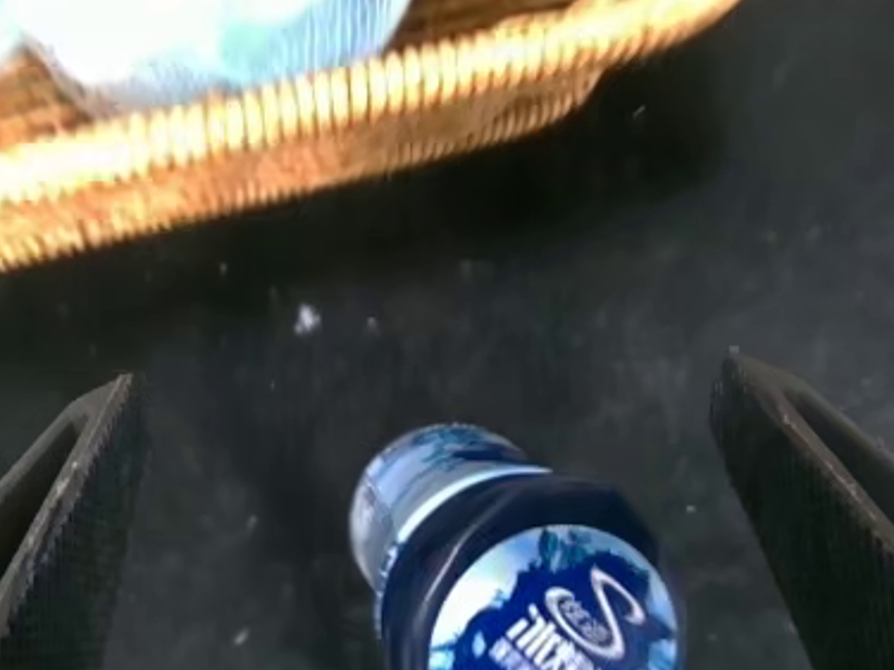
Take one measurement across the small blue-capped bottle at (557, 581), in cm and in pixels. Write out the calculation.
Actual span: about 4.5 cm
Endpoints: (382, 644), (656, 546)
Span in pixels = sqrt((656 - 382)^2 + (644 - 546)^2) = 291 px
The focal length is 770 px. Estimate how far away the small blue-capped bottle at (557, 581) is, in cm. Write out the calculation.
Depth = focal length * actual span / span in pixels = 770 * 4.5 / 291 = 11.9 cm
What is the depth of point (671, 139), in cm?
18.9
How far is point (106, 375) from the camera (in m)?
0.181
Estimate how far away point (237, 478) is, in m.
0.187
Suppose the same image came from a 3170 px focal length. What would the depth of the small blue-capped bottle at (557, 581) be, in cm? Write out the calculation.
Depth = focal length * actual span / span in pixels = 3170 * 4.5 / 291 = 49.0 cm
